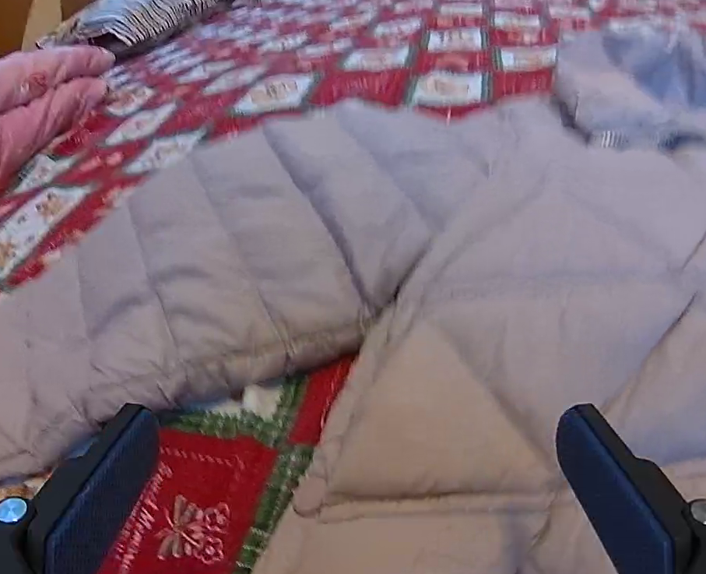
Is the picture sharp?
No, it looks rather soft and slightly blurry, especially in the background.
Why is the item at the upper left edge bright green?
It isn't green; the puffy item at the upper left edge is pink.
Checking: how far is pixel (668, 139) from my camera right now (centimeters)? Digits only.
27
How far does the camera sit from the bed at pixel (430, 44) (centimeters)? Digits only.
58
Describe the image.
A pale quilted puffer jacket lies spread on a red, white and green patterned cover, with two dark gripper fingers at the lower edges and a pink item at the upper left.
